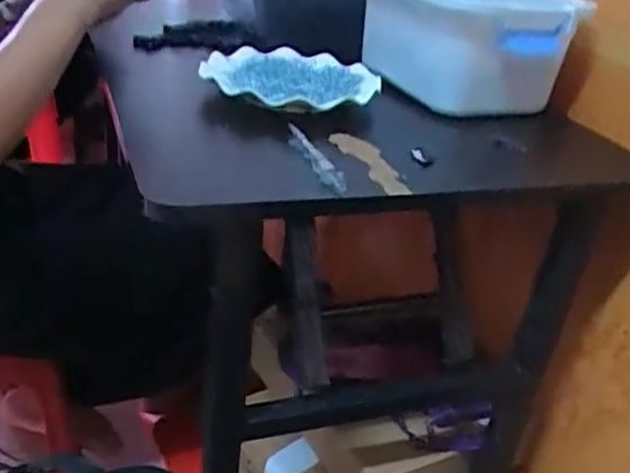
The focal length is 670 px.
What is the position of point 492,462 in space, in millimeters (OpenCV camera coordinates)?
(225, 287, 852)

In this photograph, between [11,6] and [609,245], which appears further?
[11,6]

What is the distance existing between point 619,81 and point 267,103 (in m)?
0.415

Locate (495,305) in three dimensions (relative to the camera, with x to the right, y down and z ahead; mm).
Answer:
(200, 77, 746)

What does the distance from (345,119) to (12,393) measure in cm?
76.1

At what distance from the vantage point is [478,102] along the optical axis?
2.407 ft

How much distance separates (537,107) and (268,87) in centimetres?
31.6

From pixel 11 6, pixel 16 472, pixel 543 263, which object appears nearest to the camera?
pixel 543 263

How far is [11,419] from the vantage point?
3.642 feet

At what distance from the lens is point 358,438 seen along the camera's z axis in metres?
0.832

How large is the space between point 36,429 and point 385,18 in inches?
34.30

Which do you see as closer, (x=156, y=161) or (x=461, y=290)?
(x=461, y=290)

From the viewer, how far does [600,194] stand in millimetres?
638

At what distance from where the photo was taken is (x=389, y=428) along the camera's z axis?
83.3 cm

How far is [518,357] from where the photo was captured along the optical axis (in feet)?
2.562

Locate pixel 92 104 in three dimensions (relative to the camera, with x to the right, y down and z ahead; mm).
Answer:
(-396, -234, 1187)

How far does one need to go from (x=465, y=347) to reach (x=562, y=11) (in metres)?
0.376

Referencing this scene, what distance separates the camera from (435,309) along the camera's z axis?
0.769m

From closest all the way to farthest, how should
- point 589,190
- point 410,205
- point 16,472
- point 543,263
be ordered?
point 410,205
point 589,190
point 543,263
point 16,472

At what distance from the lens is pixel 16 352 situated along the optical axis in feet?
2.704

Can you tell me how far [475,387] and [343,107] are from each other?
375 millimetres

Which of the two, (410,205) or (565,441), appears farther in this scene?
(565,441)

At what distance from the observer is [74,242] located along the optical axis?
667 millimetres
